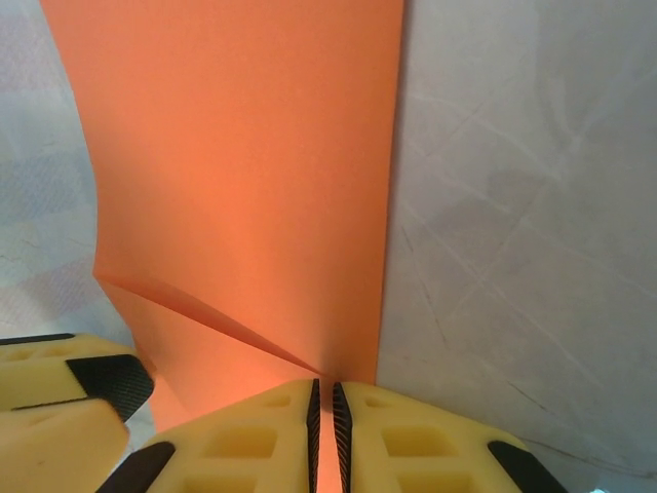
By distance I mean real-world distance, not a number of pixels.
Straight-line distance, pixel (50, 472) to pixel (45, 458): 0.4cm.
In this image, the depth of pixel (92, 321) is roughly 16.2cm.
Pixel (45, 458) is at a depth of 8.9cm.
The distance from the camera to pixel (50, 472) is 9.0cm.
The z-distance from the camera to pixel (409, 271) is 7.1cm.
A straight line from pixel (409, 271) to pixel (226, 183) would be 4.4cm long.
